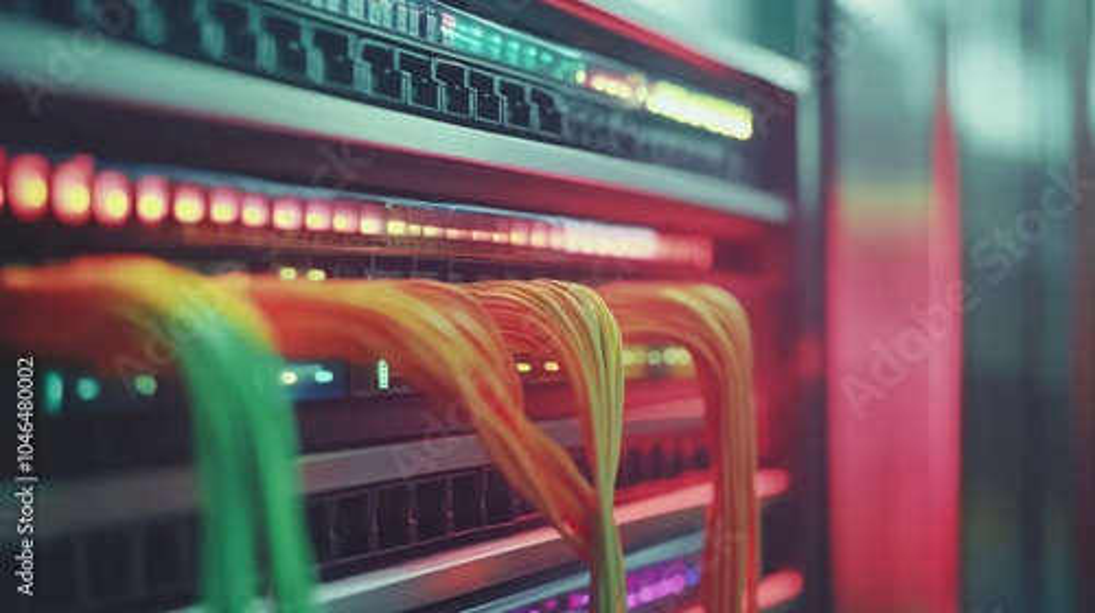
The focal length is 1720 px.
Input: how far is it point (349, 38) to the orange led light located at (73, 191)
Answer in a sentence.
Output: Going straight from point (349, 38) to the orange led light located at (73, 191) covers 9.4 centimeters.
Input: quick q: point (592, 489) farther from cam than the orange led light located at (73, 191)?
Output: Yes
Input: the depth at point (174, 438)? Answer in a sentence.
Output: The depth of point (174, 438) is 41.4 centimeters.
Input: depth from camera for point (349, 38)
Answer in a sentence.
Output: Point (349, 38) is at a depth of 45.2 centimeters.
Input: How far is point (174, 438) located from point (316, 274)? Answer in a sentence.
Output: A string stretched from point (174, 438) to point (316, 274) would measure 6.1 centimeters.
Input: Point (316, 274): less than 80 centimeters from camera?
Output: Yes
